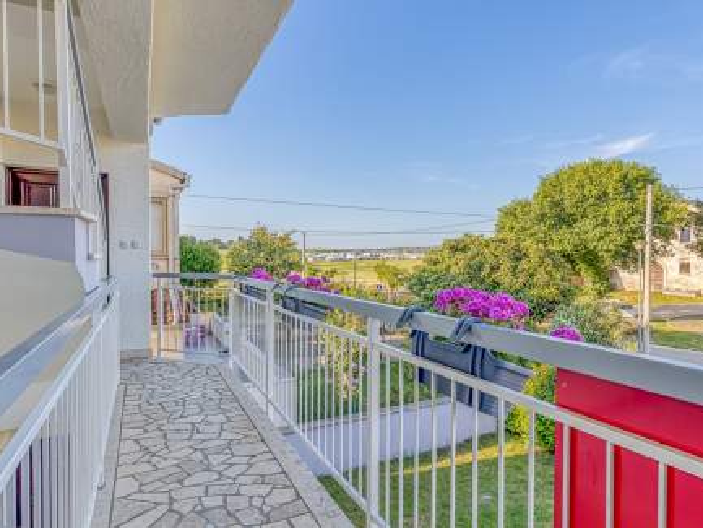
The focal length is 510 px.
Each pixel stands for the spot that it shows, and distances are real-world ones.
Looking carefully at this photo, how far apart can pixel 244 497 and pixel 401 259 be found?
47.3 ft

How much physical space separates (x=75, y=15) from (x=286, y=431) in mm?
3056

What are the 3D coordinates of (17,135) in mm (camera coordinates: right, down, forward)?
(-1242, -479, 2027)

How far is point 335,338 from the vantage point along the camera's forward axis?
2.45m

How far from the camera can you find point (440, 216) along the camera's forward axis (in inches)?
1073

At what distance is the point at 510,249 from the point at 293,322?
1400 cm

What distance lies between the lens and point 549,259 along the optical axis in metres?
16.2

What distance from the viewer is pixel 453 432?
4.76 ft

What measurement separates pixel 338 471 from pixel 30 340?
5.61 ft

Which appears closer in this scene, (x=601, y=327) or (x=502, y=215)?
(x=601, y=327)

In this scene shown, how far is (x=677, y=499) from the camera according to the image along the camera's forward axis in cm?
77

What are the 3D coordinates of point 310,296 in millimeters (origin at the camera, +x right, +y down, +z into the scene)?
(-197, 164, 2589)

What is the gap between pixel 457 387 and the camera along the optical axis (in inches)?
55.6

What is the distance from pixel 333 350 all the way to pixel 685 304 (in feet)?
79.7

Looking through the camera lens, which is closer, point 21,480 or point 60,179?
point 21,480

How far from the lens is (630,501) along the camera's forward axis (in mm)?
861

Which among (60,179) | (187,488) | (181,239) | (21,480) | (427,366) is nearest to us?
(21,480)

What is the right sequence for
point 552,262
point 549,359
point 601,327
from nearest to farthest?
point 549,359
point 601,327
point 552,262

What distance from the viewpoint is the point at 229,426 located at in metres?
3.50

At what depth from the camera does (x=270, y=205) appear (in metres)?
24.1

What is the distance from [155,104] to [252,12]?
2.66 m

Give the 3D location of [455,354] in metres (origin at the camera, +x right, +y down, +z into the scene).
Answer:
(0.29, 0.26, 1.41)

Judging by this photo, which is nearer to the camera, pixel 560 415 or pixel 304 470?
pixel 560 415
